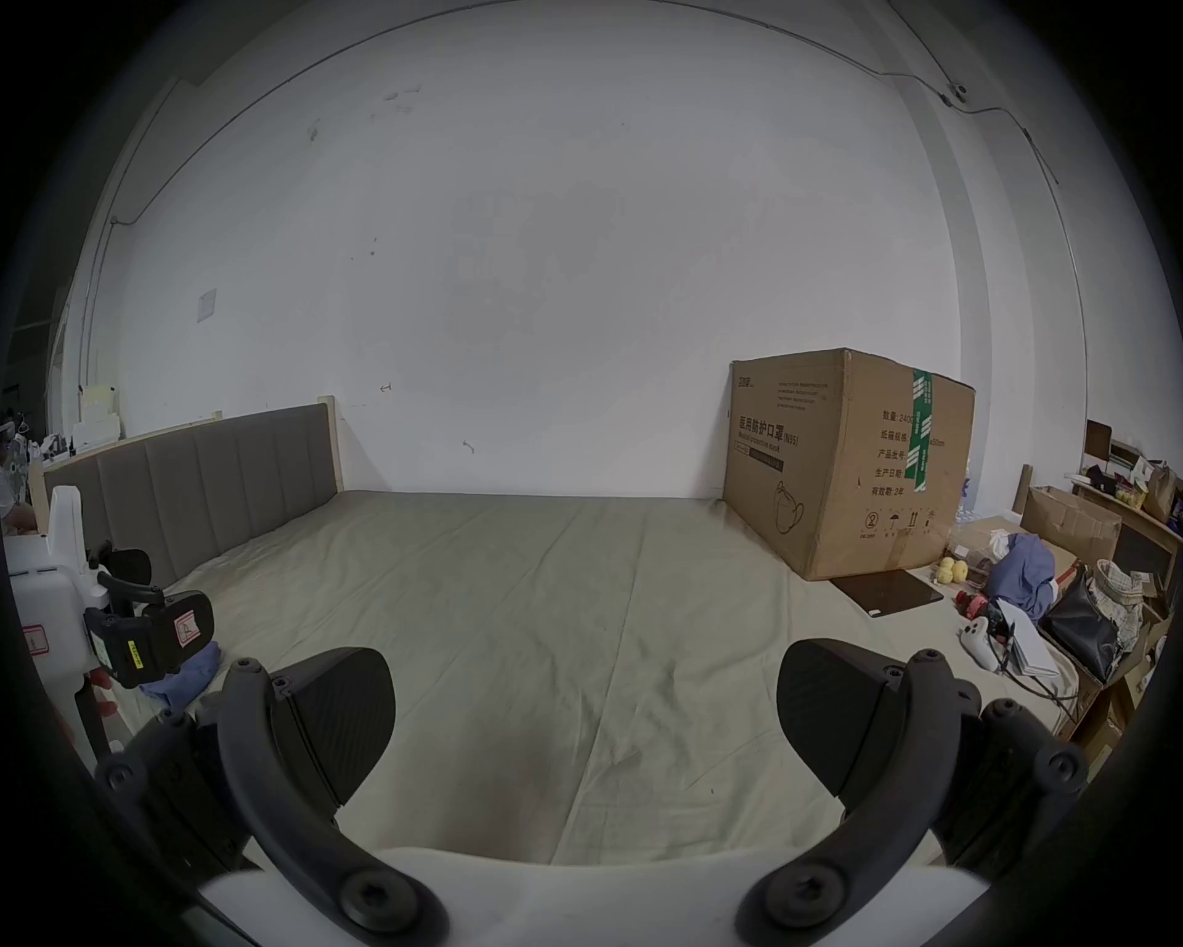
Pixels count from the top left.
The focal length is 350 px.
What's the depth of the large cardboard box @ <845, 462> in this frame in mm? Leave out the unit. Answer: 588
